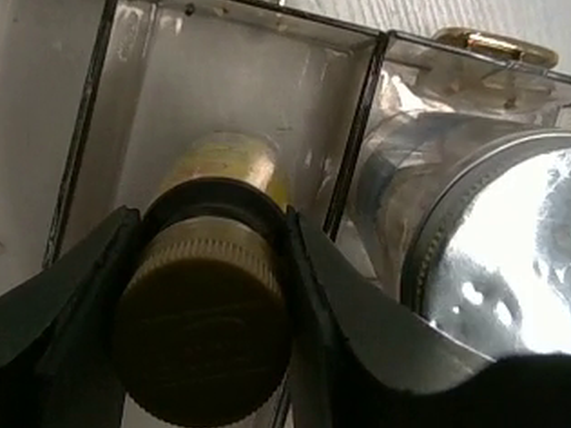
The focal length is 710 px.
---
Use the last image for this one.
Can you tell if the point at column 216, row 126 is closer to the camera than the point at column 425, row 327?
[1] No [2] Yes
1
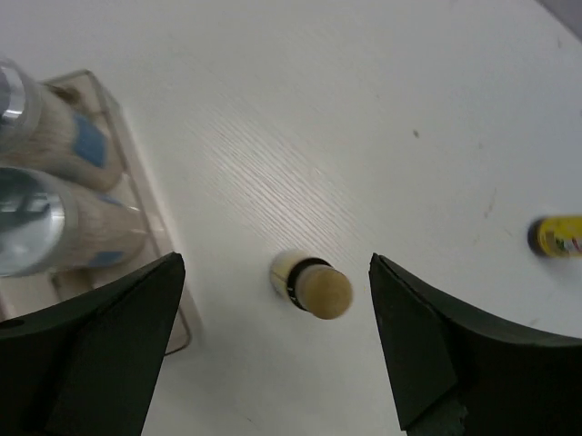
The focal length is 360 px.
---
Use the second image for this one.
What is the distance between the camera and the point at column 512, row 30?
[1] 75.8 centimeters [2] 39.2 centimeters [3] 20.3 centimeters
2
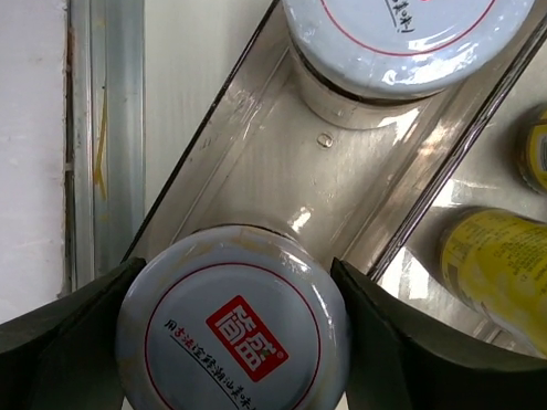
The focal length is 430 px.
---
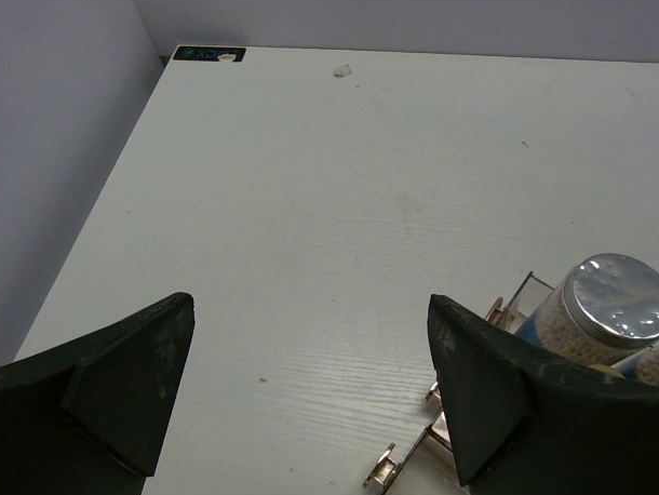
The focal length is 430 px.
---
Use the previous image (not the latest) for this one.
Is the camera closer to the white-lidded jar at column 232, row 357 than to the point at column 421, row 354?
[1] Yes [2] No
2
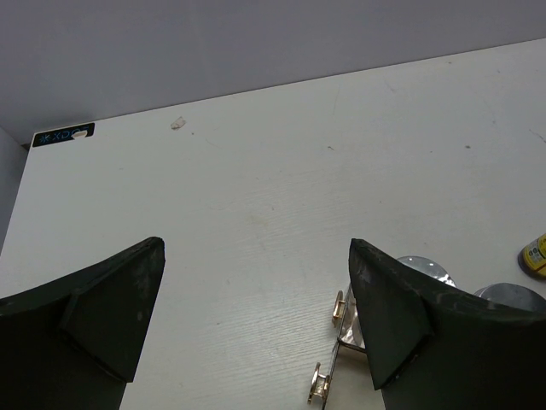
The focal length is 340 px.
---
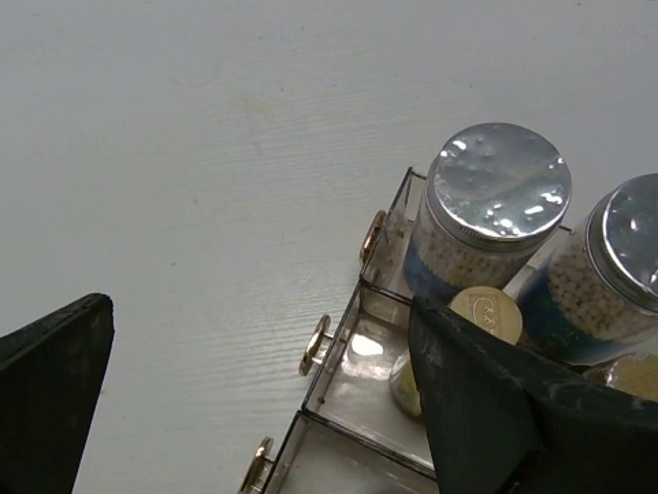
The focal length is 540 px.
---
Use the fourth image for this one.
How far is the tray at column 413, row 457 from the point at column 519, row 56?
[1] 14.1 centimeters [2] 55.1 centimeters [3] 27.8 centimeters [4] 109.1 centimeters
2
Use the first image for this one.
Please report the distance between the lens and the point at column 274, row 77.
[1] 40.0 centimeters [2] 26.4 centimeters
2
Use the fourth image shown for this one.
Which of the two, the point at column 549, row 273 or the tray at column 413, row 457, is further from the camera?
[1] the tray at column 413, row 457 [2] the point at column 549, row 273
2
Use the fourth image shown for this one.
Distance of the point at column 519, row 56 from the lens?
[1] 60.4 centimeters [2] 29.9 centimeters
1
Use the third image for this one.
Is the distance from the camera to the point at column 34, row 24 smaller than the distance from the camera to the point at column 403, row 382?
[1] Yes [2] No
2
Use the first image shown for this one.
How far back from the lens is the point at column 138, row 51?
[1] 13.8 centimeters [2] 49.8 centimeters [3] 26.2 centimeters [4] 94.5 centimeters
3
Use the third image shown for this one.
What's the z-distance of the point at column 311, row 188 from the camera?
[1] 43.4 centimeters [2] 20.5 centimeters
2
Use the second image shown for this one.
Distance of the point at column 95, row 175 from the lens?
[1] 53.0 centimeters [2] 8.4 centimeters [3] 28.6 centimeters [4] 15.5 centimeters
3
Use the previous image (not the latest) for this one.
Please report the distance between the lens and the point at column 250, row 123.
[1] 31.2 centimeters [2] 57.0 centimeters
2
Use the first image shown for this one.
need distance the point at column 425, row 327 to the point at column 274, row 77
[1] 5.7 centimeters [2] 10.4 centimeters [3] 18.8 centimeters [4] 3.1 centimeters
3
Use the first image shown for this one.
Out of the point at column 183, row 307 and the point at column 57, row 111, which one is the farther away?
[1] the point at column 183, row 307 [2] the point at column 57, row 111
2
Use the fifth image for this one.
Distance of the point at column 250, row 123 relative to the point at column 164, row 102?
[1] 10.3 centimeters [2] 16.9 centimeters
2
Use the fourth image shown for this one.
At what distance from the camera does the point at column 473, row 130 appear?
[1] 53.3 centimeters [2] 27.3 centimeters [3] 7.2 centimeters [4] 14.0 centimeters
1
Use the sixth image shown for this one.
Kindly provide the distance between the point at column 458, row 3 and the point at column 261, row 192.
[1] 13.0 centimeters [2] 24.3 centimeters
2
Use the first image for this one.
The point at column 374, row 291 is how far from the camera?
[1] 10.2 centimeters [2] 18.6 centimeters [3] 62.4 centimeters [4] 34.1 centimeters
1
